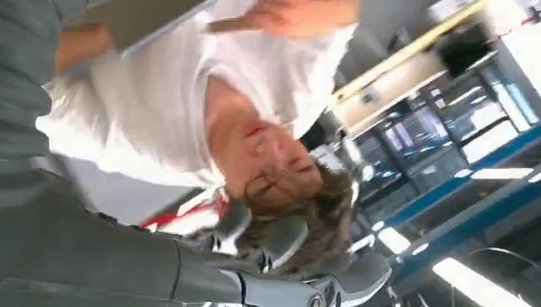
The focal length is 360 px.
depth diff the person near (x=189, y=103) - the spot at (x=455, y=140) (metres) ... -4.53
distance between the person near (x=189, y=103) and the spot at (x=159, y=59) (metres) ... 0.09
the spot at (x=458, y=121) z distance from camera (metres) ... 5.12
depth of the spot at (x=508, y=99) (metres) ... 4.96
